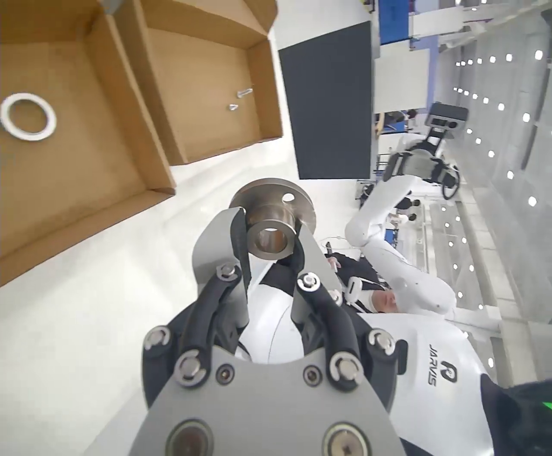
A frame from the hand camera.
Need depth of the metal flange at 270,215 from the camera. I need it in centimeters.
I'd estimate 12.2 centimetres.
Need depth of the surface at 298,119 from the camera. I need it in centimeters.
I'd estimate 123.5 centimetres.
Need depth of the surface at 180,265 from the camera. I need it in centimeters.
I'd estimate 39.0 centimetres.
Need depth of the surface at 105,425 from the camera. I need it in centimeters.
I'd estimate 29.1 centimetres.
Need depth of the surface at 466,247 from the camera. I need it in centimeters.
I'd estimate 566.9 centimetres.
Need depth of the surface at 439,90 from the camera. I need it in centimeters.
I'd estimate 586.1 centimetres.
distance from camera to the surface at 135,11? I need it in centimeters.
That's 21.9 centimetres.
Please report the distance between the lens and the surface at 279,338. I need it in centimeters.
48.7 centimetres from the camera.
